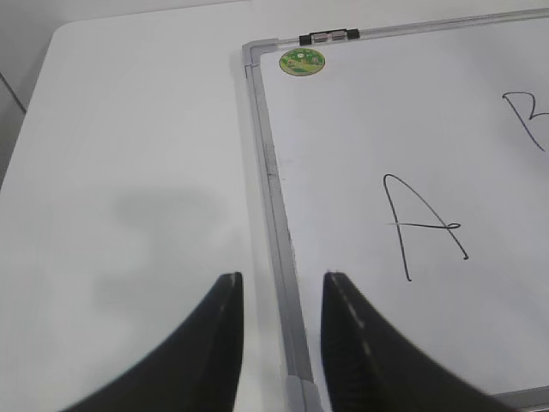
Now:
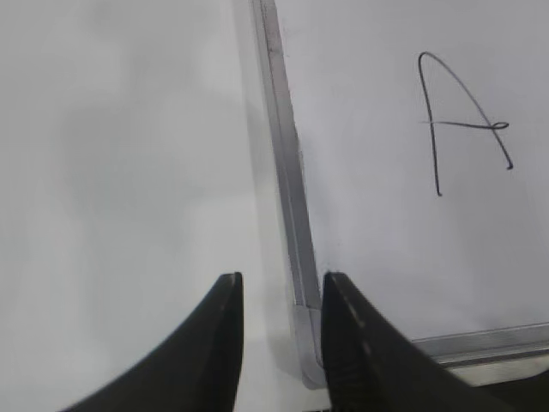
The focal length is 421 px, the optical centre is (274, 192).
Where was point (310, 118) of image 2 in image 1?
[299, 222]
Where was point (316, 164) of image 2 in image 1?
[305, 256]
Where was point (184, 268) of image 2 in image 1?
hidden
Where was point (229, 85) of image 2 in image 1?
[236, 200]
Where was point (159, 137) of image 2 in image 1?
[178, 238]
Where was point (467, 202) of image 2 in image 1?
[434, 285]
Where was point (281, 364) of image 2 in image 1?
out of view
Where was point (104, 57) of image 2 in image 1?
[141, 183]
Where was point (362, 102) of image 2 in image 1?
[341, 210]
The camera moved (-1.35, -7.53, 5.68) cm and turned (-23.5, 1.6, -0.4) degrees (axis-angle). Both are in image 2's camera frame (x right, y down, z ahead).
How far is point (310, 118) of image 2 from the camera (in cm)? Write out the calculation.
Same point in image 1: (299, 222)
Lens distortion: small
Without the rotation = (299, 222) rotated by (23.5, -1.6, 0.4) degrees = (289, 44)
Shift in y = 44 - 118 = -74 px
Pixels from centre = 44 - 192 = -148 px
Depth = (focal length · move down - pixels from centre · move ahead) / shift = (421 · (-7.53) - (-148) · 5.68) / (-74) = (-3170.13 - (-840.64)) / (-74) = -2329.49 / (-74) = 31.5 cm
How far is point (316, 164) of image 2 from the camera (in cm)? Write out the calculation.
Same point in image 1: (305, 256)
Lens distortion: small
Without the rotation = (305, 256) rotated by (23.5, -1.6, 0.4) degrees = (294, 81)
Shift in y = 81 - 164 = -83 px
Pixels from centre = 81 - 192 = -111 px
Depth = (focal length · move down - pixels from centre · move ahead) / shift = (421 · (-7.53) - (-111) · 5.68) / (-83) = (-3170.13 - (-630.48)) / (-83) = -2539.65 / (-83) = 30.6 cm
